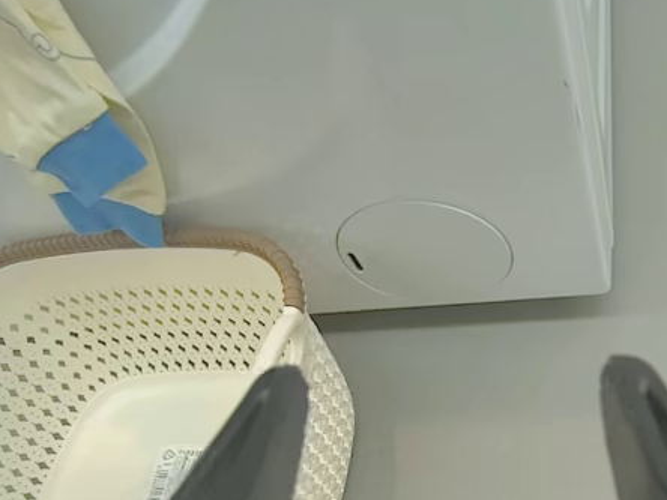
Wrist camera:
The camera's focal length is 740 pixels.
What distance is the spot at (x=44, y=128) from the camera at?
382 mm
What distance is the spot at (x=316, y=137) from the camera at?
384 mm
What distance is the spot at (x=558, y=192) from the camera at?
379 mm
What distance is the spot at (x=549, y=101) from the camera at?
330 mm
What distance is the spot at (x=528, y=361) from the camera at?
475 mm
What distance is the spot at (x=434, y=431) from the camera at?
474 mm
